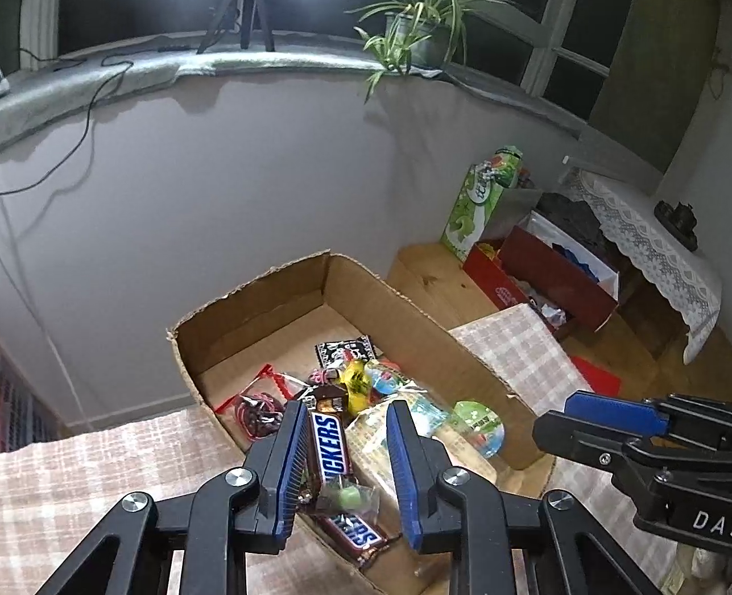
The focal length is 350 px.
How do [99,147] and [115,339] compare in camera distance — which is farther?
[115,339]

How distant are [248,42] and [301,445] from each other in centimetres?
68.8

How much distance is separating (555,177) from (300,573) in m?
1.219

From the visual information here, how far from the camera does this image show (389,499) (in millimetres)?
194

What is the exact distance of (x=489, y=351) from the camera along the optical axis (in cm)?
35.8

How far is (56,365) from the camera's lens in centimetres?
53.8

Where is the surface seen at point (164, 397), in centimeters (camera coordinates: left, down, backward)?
(54.3, 26.5, -80.3)

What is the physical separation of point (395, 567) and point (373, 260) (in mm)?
744

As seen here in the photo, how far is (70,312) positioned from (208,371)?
0.496 metres

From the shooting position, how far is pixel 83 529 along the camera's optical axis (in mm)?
142

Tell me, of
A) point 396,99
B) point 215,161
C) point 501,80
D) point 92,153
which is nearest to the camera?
point 92,153

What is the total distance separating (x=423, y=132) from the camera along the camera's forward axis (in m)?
0.663

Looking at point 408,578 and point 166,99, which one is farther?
point 166,99

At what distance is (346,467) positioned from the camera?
0.191 m

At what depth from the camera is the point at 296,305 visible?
31.9 cm

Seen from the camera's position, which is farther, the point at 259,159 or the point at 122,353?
the point at 122,353

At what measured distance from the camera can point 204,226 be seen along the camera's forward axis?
56.4 cm

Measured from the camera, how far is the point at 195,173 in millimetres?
491

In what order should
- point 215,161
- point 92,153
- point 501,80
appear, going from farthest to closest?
point 501,80 → point 215,161 → point 92,153

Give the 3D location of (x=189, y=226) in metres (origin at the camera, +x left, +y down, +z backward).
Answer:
(0.306, -0.128, -0.546)

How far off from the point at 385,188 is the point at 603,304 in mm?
557

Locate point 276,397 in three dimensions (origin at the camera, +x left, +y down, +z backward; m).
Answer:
(0.061, 0.069, -0.227)

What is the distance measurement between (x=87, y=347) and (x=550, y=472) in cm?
81.2
